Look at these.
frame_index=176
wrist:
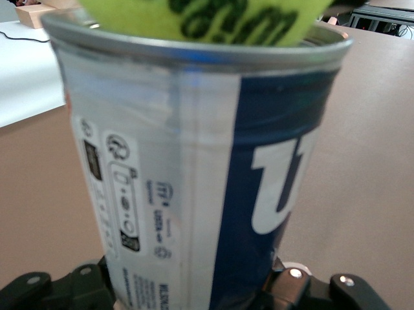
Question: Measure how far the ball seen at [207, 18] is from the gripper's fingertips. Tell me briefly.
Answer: The ball seen at [207, 18] is 0.144 metres away.

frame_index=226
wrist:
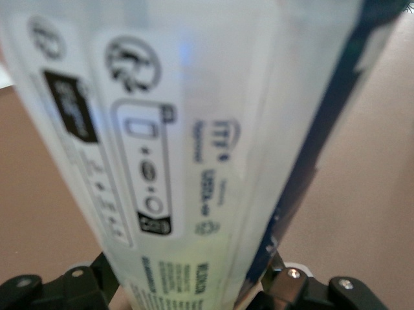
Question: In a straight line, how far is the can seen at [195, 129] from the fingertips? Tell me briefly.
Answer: Approximately 0.128 metres.

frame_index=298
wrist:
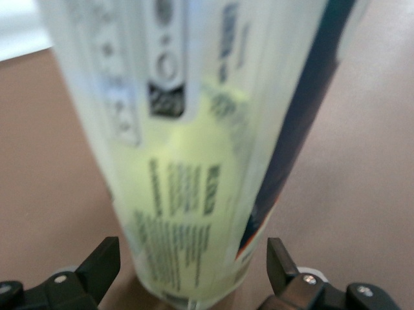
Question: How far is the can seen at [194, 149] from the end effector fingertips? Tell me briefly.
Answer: roughly 0.129 metres

